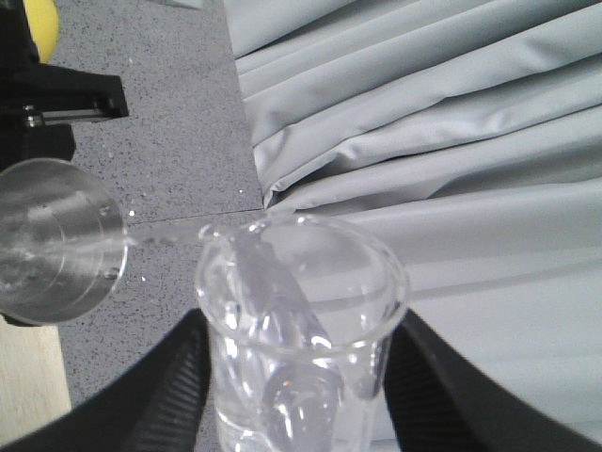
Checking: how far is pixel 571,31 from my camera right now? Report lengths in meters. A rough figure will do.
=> 0.44 meters
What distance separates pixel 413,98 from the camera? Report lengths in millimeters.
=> 494 millimeters
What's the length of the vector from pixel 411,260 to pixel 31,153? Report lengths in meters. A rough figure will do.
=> 0.47 meters
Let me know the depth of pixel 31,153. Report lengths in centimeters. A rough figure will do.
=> 15 centimeters
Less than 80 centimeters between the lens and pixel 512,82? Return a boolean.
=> true
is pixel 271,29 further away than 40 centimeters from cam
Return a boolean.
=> true
